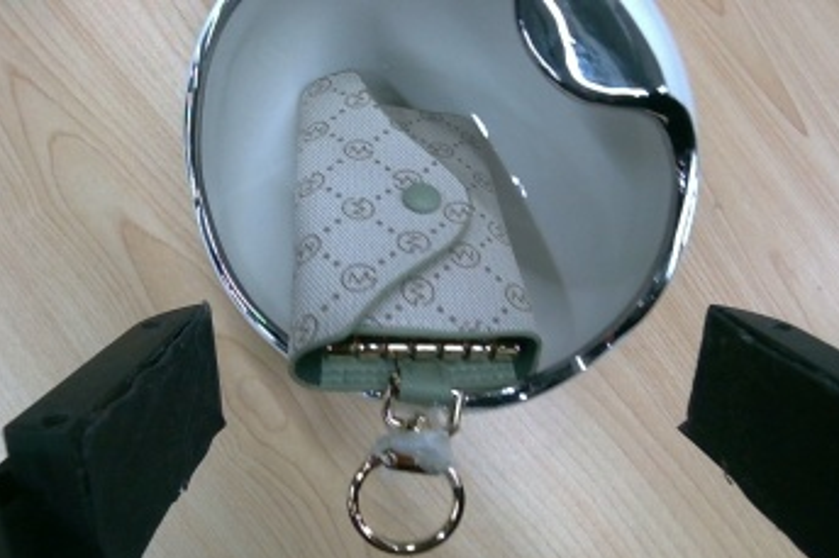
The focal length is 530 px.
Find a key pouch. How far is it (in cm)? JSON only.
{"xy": [408, 291], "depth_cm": 13.0}
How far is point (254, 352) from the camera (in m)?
0.21
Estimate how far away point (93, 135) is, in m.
0.20
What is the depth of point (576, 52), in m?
0.11
